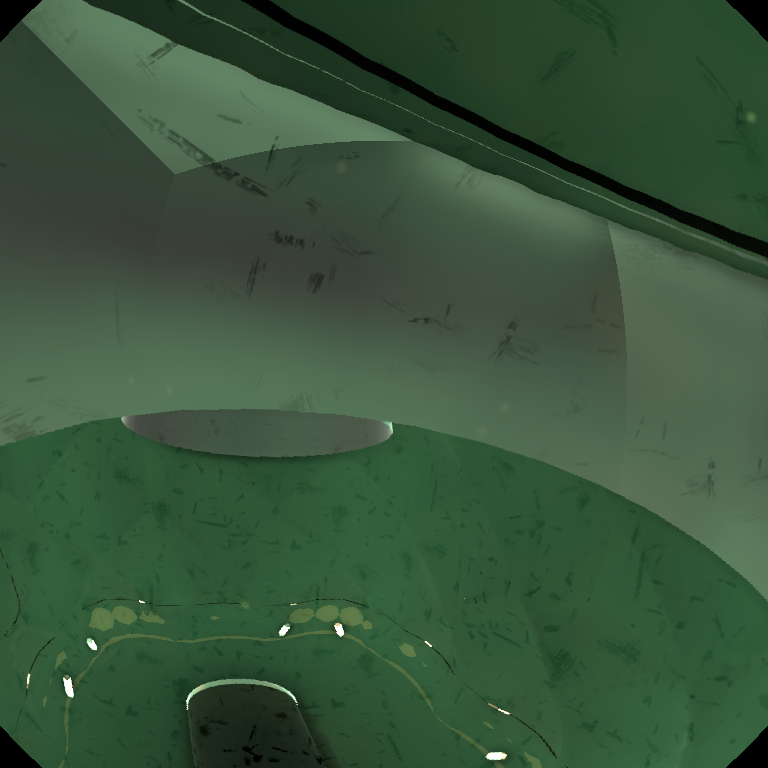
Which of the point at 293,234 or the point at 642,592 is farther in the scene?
the point at 642,592

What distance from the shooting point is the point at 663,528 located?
0.09 metres

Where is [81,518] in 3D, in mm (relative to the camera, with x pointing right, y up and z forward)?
(-262, -116, 157)

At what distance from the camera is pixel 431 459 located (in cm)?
25.2

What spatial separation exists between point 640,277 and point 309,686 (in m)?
0.34

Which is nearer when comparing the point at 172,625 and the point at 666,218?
the point at 666,218

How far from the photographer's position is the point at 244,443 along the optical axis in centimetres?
24.7

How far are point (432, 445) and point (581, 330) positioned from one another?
191 mm

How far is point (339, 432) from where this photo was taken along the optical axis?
0.823 ft

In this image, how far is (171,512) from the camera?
208mm

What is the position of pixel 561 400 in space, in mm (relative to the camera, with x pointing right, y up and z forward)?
(49, -5, 76)

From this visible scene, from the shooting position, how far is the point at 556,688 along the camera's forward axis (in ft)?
0.33

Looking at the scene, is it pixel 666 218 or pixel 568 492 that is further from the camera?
pixel 568 492

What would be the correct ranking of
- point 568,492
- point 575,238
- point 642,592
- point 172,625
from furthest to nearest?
1. point 172,625
2. point 568,492
3. point 642,592
4. point 575,238

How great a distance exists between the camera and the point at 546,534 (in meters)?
0.15

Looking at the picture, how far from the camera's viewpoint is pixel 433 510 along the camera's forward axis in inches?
9.25

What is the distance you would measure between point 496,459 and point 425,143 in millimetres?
178

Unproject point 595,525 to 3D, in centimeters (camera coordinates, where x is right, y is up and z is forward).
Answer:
(10.8, -7.3, 12.1)

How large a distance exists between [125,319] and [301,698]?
294mm

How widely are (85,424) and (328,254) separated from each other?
0.26 meters

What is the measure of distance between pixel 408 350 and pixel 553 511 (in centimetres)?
14.4

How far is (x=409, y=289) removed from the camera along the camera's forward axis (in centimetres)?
7.2

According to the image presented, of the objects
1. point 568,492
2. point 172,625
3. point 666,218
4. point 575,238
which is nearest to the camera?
point 666,218
